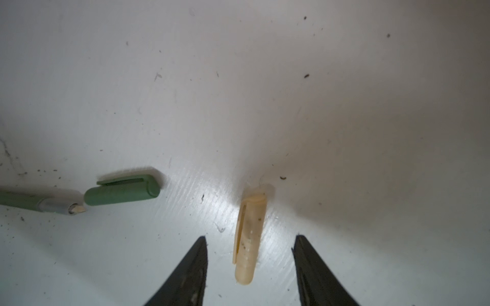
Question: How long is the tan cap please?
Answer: 5.9 centimetres

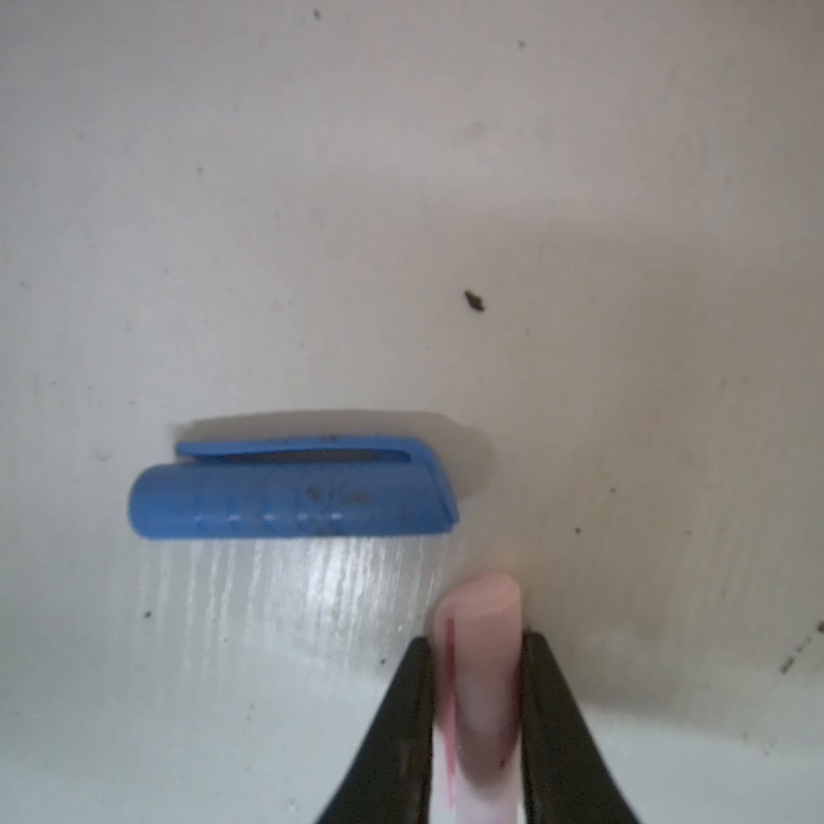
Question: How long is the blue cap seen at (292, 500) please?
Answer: 5.6 centimetres

